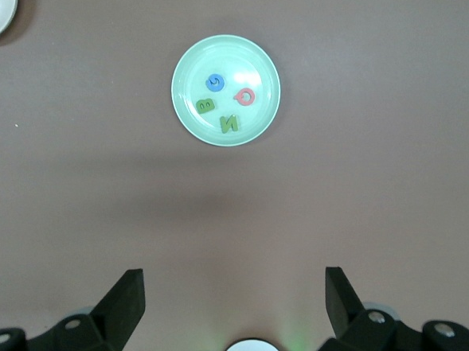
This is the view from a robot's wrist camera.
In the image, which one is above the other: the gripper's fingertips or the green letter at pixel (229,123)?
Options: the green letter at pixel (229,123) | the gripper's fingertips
the green letter at pixel (229,123)
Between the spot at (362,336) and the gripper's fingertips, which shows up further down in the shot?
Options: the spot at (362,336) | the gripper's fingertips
the spot at (362,336)
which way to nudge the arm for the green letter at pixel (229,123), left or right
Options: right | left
left
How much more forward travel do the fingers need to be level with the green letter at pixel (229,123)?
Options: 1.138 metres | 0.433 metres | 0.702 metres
0.433 metres
